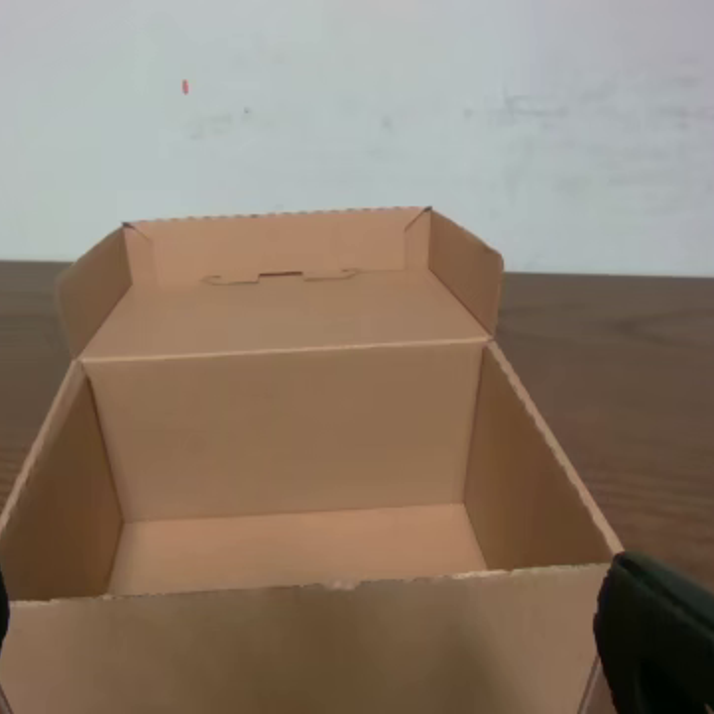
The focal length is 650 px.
[request] Range to the box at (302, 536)?
A. 55.1 cm
B. 19.7 cm
C. 32.9 cm
D. 92.0 cm
[reply] C.
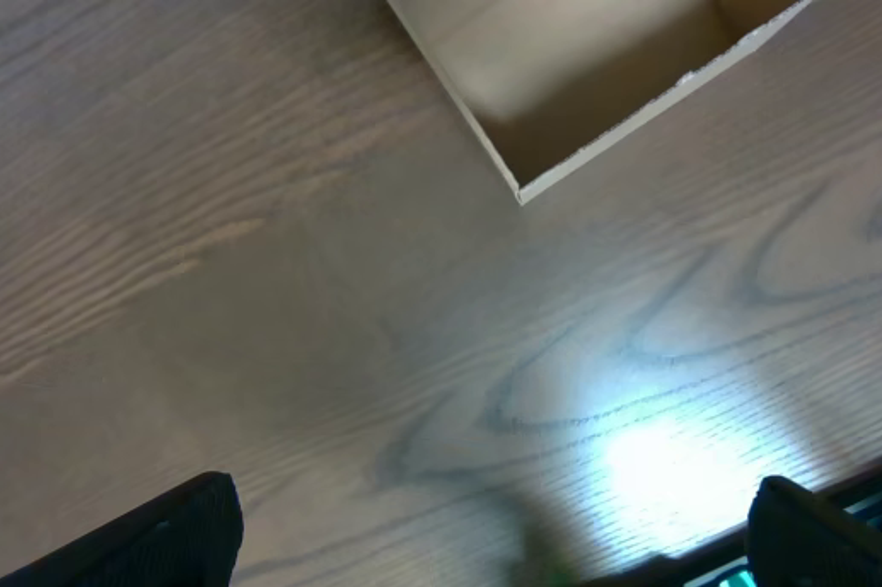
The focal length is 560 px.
[request] Range to the box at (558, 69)?
A. 38.8 cm
B. 18.5 cm
[reply] A.
